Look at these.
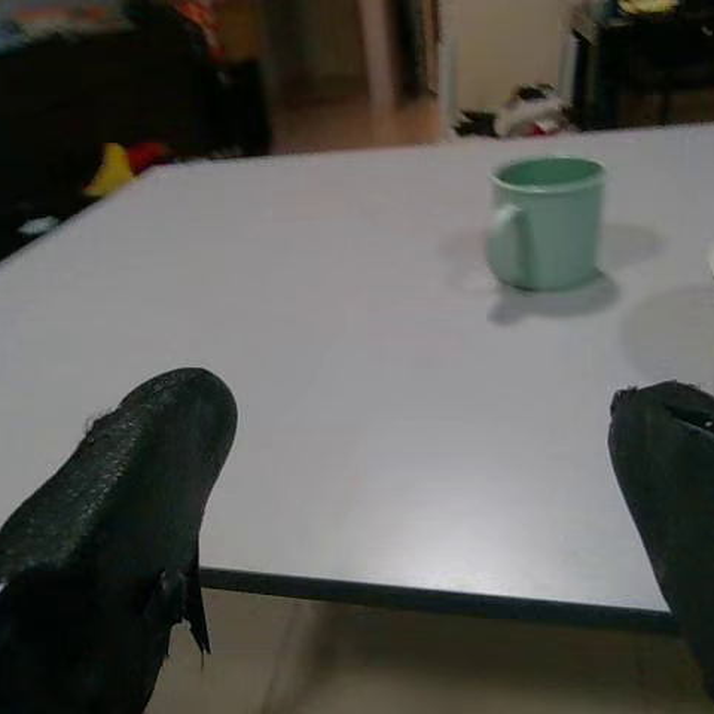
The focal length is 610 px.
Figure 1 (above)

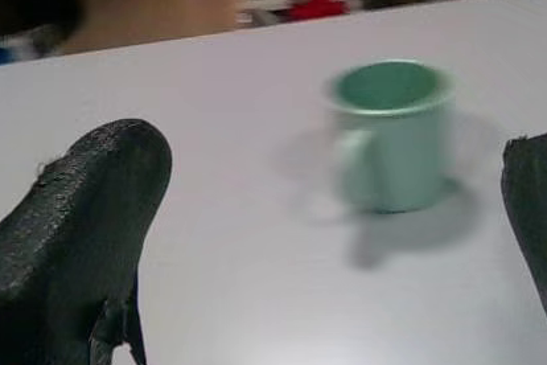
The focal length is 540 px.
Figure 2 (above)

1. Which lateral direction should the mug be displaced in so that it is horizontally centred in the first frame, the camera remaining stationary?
left
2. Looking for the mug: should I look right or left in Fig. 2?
right
